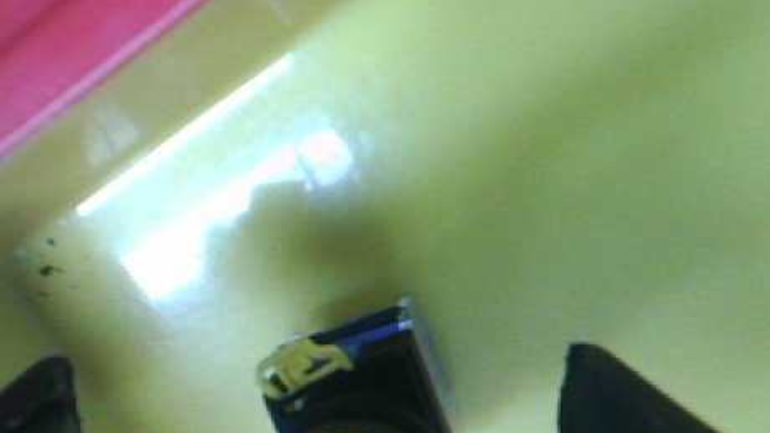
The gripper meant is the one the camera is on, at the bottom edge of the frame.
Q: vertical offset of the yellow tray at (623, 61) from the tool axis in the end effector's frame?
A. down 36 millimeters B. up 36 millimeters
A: B. up 36 millimeters
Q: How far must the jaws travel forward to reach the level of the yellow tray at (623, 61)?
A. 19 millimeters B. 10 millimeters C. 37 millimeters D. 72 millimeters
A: D. 72 millimeters
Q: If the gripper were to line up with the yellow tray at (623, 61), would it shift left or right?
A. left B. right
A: B. right
